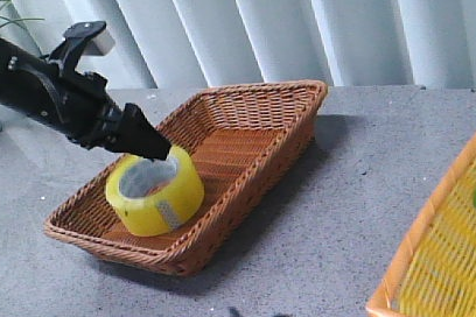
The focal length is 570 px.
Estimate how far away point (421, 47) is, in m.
0.76
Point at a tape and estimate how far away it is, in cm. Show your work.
Pixel: (155, 196)
Edge pixels: (114, 208), (196, 171)
Size in the image = sqrt((196 - 114)^2 + (208 - 171)^2) = 90 px
Physical size ≈ 10.4 cm
Distance = focal length * physical size / size in the image = 570 * 10.4 / 90 = 65.9 cm
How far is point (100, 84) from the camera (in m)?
0.58
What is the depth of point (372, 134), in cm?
71.3
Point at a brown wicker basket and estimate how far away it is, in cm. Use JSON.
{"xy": [244, 133], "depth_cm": 82.0}
